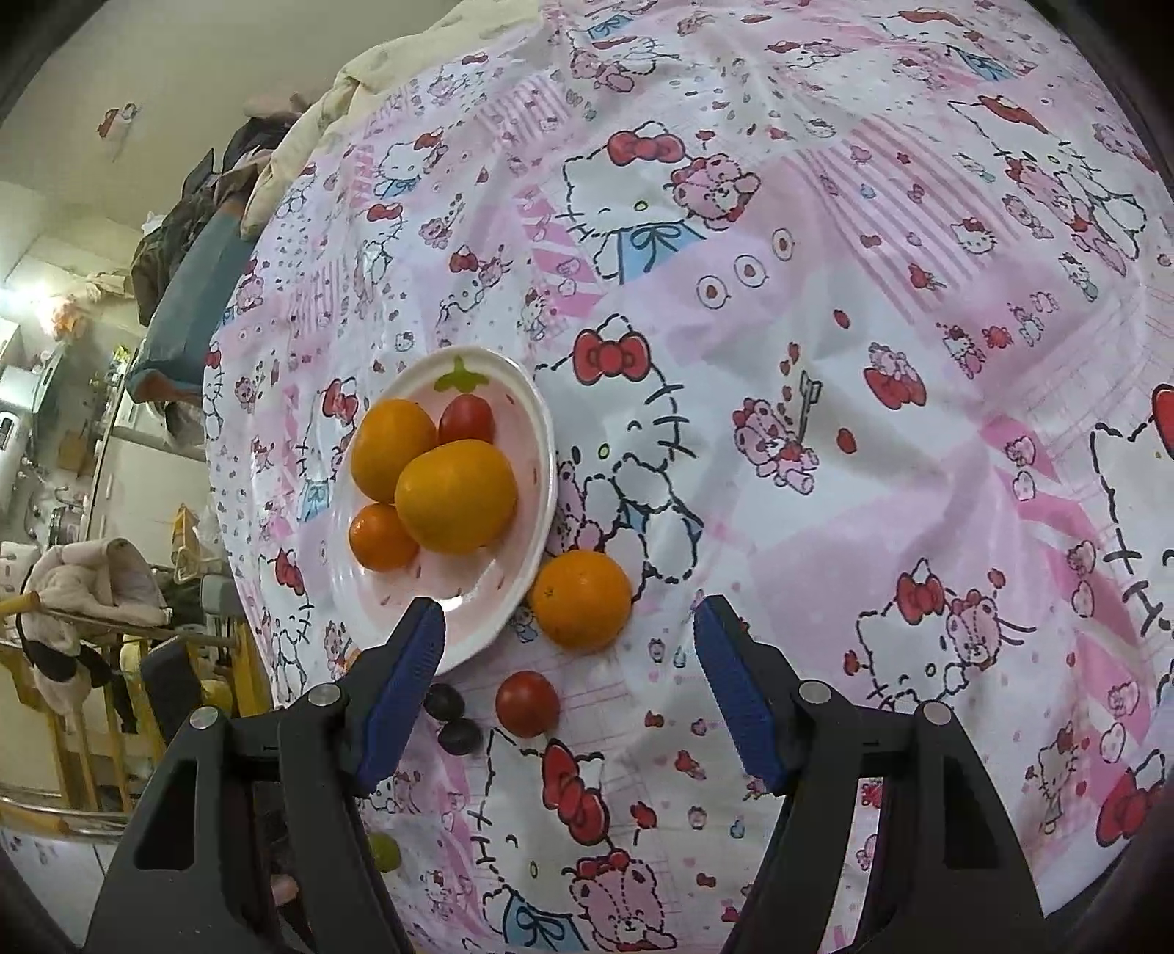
Q: teleop here, will the mandarin at 582,600 fit between the pads at 0.019 m open? True or false?
A: False
Q: Which of the small red fruit at 527,703 and the cloth at 844,368 is at the greater distance from the camera?
A: The small red fruit
